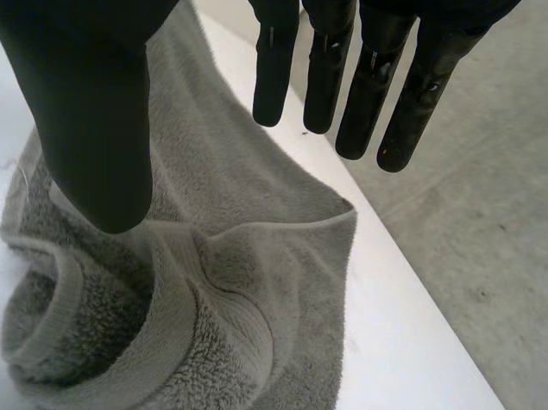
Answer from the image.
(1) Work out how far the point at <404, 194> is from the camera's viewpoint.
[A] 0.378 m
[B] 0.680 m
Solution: [B]
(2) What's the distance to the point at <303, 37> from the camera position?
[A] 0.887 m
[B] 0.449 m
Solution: [A]
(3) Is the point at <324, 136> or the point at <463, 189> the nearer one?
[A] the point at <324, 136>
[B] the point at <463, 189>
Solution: [B]
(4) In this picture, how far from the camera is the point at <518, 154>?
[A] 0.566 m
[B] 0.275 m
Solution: [A]
